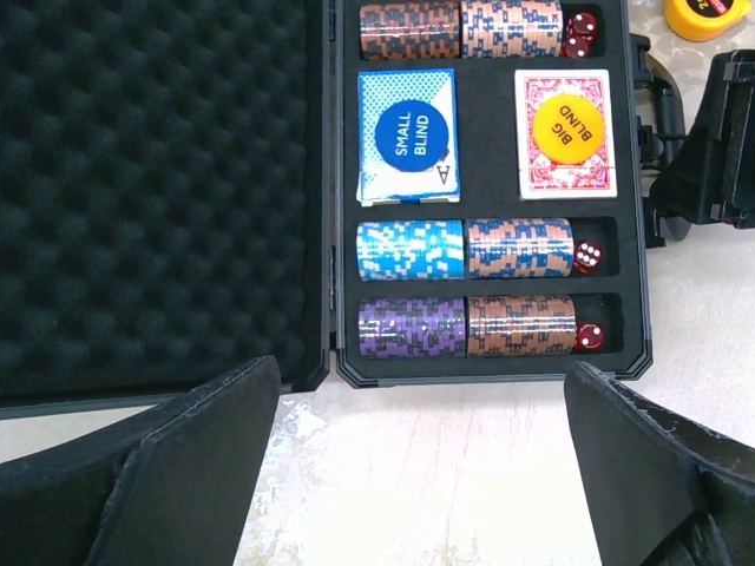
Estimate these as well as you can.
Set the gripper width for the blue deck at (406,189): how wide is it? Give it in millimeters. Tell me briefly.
Just about 64 millimetres.

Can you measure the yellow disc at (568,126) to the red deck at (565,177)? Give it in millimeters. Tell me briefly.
approx 35 millimetres

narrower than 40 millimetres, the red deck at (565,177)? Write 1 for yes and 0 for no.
0

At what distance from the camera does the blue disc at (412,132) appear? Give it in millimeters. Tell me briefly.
Depth: 336 millimetres.

